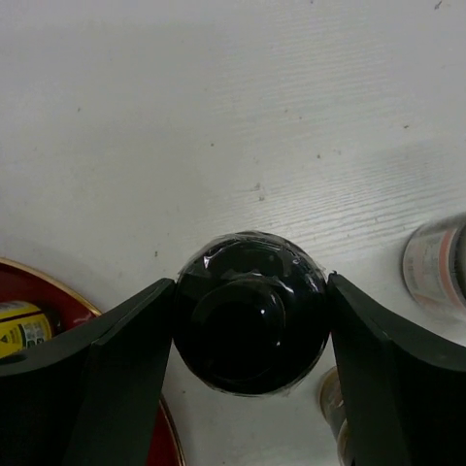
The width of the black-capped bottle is 0.052 m.
